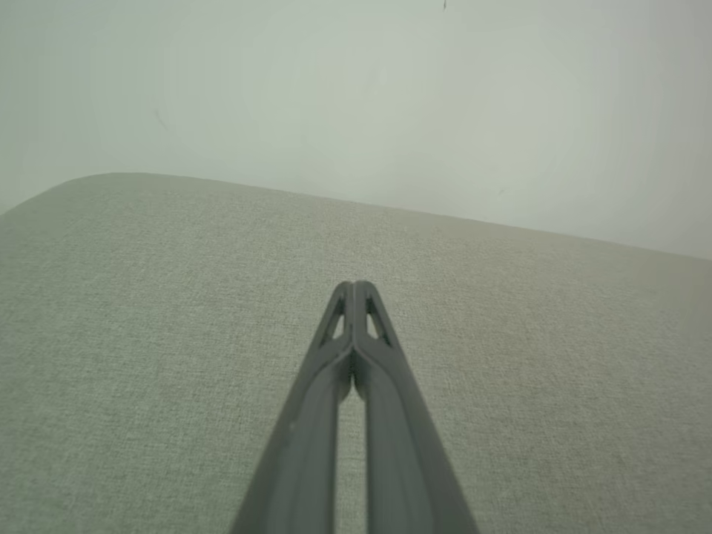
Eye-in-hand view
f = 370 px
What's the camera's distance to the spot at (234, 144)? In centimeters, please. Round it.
Close to 57 centimeters.
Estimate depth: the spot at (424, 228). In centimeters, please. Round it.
I'd say 40 centimeters.
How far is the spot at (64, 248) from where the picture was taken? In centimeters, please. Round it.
28 centimeters, roughly.
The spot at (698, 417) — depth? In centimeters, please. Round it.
Looks like 24 centimeters.
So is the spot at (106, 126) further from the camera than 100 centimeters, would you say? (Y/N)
N
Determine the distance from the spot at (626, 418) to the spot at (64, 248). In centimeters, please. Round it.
approx 42 centimeters
